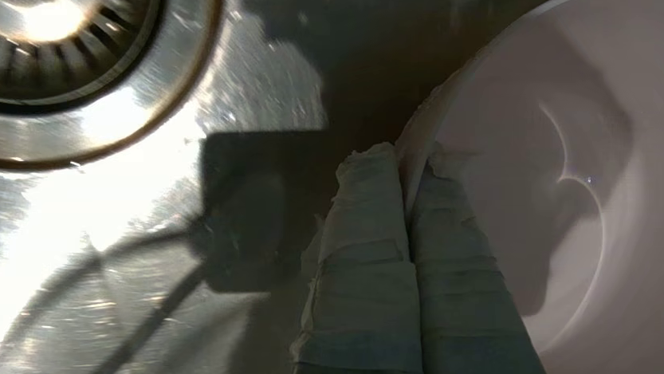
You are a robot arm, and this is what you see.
The spot at pixel column 166, row 185 is how far from the spot at pixel column 180, row 159? Answer in cm. Roughly is fine.
1 centimeter.
Could you estimate how far the spot at pixel column 569, row 179 is from the camera?
[A] 39 centimeters
[B] 8 centimeters
[C] 18 centimeters
C
Quick one: depth of the spot at pixel column 166, row 185?
[A] 18 centimeters
[B] 8 centimeters
[C] 6 centimeters
[D] 12 centimeters
A
What's the camera's distance to the spot at pixel column 178, row 295?
[A] 66 centimeters
[B] 127 centimeters
[C] 18 centimeters
[D] 35 centimeters
C
Please report the distance between the lens and the spot at pixel column 180, row 159.
[A] 18 centimeters
[B] 80 centimeters
[C] 38 centimeters
A
How far away does the spot at pixel column 221, row 206 sit from the point where this was shot?
[A] 4 centimeters
[B] 39 centimeters
[C] 18 centimeters
[D] 8 centimeters
C
